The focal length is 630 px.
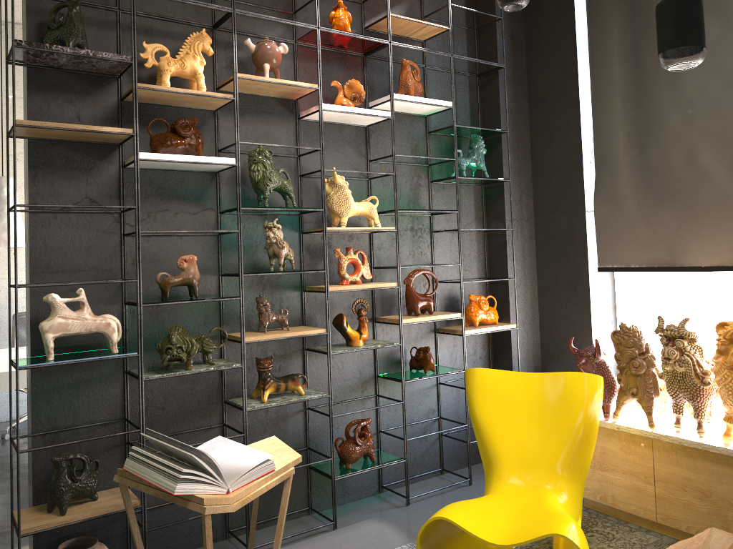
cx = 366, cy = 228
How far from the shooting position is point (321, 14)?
3.85 metres

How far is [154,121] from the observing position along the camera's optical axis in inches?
122

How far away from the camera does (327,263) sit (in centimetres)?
346

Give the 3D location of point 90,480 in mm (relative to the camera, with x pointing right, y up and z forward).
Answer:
(-1229, -1121, 2819)

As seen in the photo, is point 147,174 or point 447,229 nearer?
point 147,174

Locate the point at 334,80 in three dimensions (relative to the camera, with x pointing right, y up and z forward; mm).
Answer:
(-195, 910, 3882)

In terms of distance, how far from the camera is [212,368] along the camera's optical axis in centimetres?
306

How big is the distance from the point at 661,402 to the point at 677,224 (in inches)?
40.1

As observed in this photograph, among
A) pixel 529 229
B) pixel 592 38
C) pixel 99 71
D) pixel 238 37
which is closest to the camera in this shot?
pixel 99 71

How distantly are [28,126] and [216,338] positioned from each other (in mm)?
1376

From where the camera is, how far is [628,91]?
3.98 metres

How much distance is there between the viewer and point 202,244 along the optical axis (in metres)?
3.34

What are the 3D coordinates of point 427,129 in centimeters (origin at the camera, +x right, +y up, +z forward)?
(41, 67, 428)

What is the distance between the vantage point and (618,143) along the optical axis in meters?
4.01

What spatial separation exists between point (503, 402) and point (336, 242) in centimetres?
138

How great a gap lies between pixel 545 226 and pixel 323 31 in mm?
2097

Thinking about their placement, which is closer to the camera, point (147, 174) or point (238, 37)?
point (147, 174)

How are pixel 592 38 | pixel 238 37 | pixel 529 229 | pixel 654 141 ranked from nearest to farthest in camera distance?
pixel 238 37, pixel 654 141, pixel 592 38, pixel 529 229

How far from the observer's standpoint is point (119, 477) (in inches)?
103

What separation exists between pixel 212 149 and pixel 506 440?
210 cm

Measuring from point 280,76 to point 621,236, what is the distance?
7.63 ft

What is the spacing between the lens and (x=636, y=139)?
155 inches

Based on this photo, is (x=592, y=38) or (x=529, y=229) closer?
(x=592, y=38)
